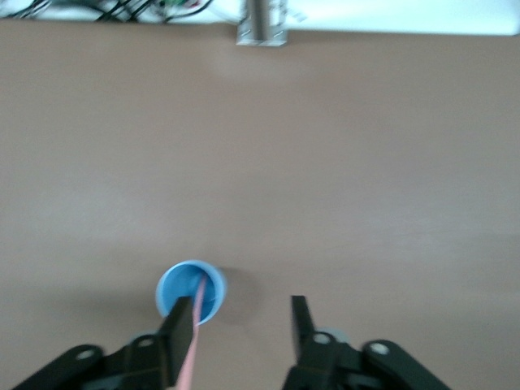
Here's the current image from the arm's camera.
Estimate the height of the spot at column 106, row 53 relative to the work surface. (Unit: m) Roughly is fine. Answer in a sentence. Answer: Relative to the work surface, the height of the spot at column 106, row 53 is 0.00 metres.
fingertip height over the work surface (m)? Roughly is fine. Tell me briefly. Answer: The fingertips are 0.32 metres off the work surface.
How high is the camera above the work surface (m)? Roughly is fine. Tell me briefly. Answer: The lens's height over the work surface is 0.49 metres.
